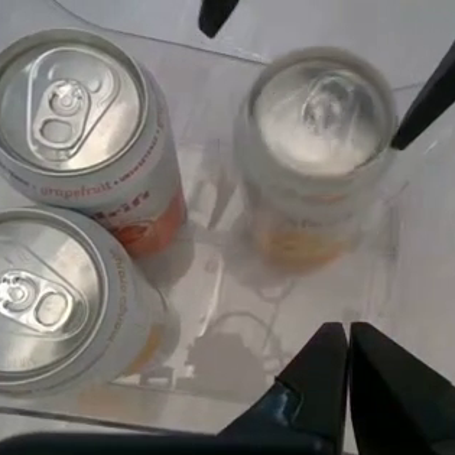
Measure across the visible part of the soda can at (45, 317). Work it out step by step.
Actual span ≈ 5.9 cm
Endpoints: (23, 208), (60, 391)
Apparent span = sqrt((60 - 23)^2 + (391 - 208)^2) = 187 px
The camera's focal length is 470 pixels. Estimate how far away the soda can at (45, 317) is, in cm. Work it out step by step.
Depth = focal length * actual span / apparent span = 470 * 5.9 / 187 = 14.8 cm
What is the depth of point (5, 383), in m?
0.14
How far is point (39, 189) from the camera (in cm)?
15.8
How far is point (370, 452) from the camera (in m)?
0.08
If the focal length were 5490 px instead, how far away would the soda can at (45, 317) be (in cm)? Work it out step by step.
Depth = focal length * actual span / apparent span = 5490 * 5.9 / 187 = 173.2 cm
